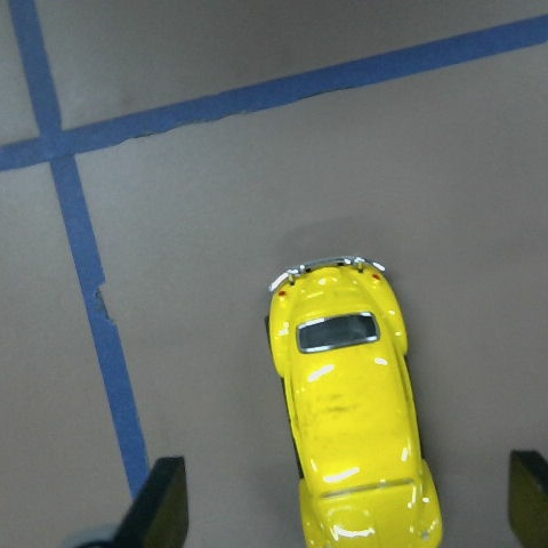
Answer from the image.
To center the yellow beetle car at (337, 330) on the tool axis, the gripper moves 2 mm to the left and 39 mm up.
